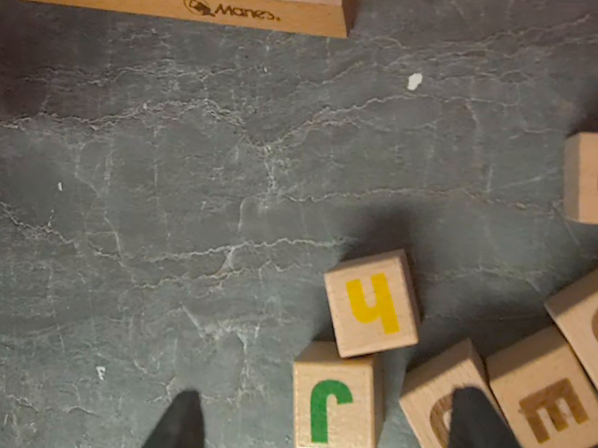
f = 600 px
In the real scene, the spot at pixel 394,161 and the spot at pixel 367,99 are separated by 2.7 cm, point to point.
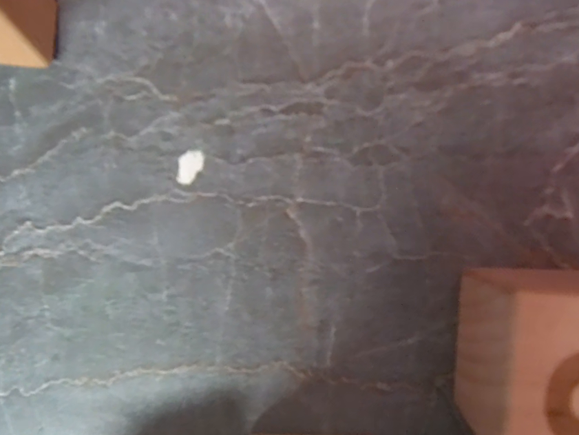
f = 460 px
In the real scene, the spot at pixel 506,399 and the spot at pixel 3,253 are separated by 10.9 cm, point to point.
